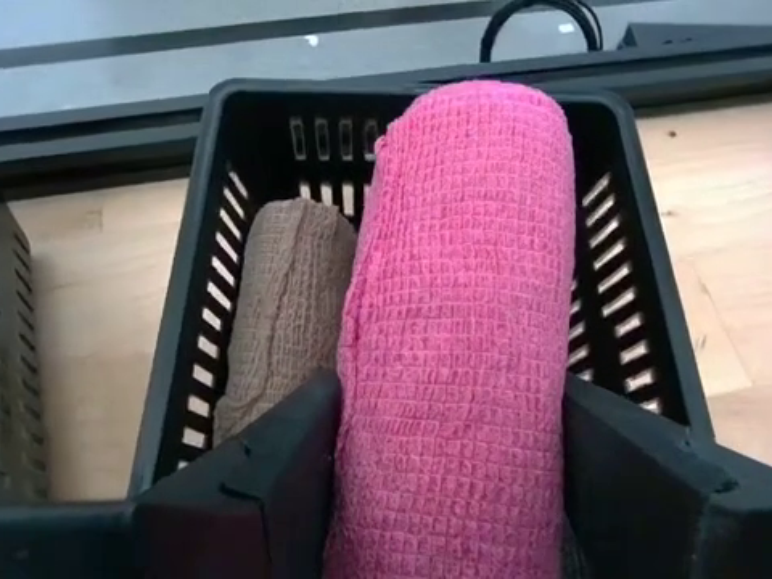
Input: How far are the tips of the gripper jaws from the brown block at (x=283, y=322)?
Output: 4 centimetres, roughly.
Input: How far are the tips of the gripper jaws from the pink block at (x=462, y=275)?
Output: 3 centimetres, roughly.
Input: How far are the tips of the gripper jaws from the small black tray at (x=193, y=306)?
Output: 5 centimetres, roughly.
